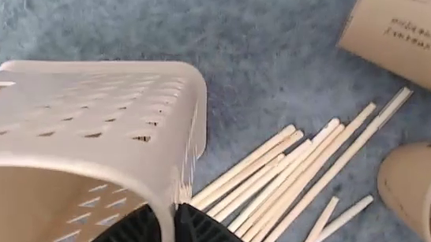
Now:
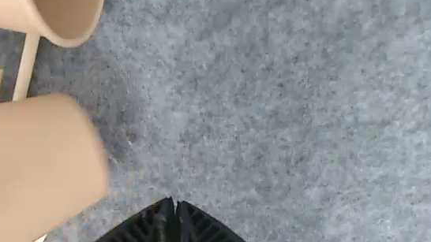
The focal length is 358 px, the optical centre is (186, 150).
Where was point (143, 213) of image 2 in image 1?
on the gripper
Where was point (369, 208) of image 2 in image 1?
out of view
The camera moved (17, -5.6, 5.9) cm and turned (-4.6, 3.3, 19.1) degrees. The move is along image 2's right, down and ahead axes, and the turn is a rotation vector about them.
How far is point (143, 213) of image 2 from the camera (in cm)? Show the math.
In image 1: it moves with the camera, so can't triangulate
Depth by eye ~ 12.3 cm
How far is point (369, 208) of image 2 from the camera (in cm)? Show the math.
In image 1: out of view, so can't triangulate
Depth by eye ~ 19.4 cm
